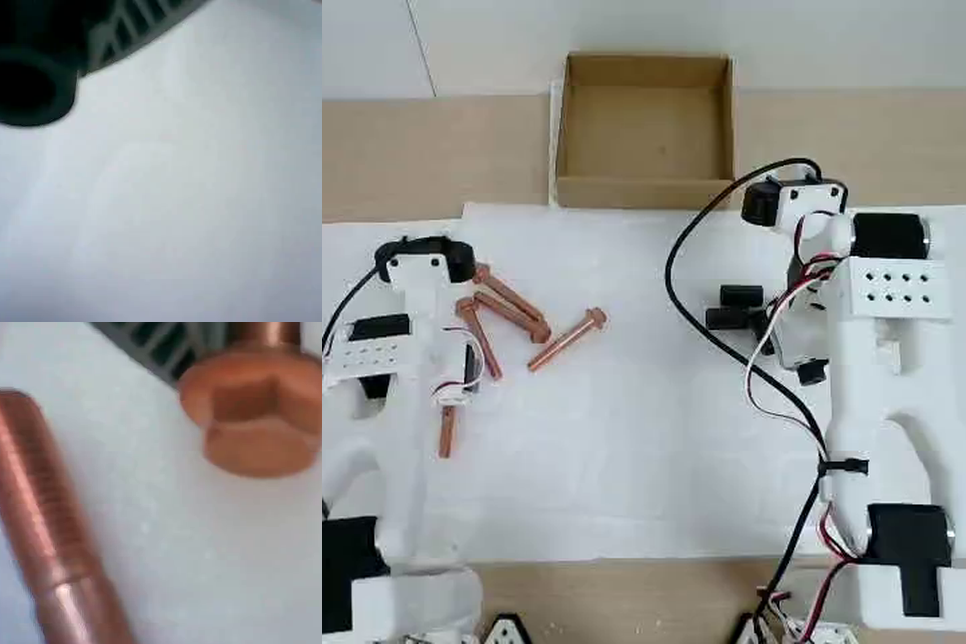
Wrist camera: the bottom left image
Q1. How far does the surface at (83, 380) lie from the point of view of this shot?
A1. Roughly 0.113 m from the viewpoint.

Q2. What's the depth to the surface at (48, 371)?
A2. Somewhere near 0.113 m.

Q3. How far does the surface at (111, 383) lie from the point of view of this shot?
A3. Maybe 0.112 m.

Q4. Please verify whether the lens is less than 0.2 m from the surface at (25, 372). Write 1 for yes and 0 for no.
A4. 1

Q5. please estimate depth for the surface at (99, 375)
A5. Its depth is about 0.112 m.

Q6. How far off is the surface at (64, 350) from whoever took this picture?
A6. The depth is 0.110 m.

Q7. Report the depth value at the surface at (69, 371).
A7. Roughly 0.112 m from the viewpoint.

